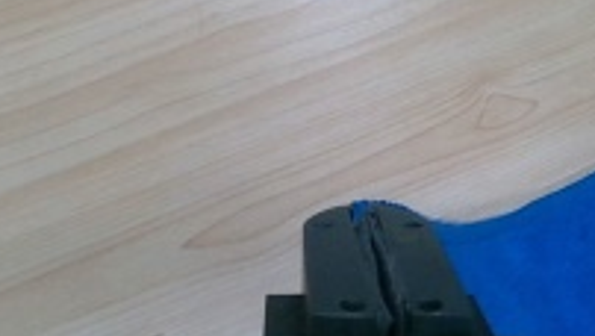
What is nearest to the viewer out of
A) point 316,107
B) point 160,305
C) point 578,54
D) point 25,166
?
point 160,305

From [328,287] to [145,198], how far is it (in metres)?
0.153

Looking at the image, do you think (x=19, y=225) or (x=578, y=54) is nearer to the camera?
(x=19, y=225)

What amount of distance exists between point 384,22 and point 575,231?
0.395 ft

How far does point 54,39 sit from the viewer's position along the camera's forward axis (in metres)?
0.261

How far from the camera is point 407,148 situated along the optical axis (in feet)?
0.822

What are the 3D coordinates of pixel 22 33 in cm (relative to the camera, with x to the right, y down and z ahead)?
(-11.1, -5.3, 26.2)

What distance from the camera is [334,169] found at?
242 mm

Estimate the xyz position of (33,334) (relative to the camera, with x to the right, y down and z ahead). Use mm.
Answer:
(-83, 52, 196)

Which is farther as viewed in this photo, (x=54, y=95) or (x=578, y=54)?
(x=578, y=54)

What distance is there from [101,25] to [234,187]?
0.094 m

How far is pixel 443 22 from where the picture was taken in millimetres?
291

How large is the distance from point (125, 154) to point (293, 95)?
70 mm

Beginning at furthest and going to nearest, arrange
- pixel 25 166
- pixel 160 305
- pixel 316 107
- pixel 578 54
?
pixel 578 54
pixel 316 107
pixel 25 166
pixel 160 305

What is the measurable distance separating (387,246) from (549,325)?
5.68 inches

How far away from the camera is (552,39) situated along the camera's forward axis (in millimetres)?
292

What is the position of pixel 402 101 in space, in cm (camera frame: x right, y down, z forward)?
(4.2, -2.6, 26.3)

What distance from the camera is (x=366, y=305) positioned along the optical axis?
82 mm

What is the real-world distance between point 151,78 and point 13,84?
0.171 feet

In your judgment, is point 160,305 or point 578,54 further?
point 578,54

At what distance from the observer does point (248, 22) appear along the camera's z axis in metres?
0.278

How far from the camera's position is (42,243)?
8.40 inches

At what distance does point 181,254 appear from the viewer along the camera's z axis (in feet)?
0.710
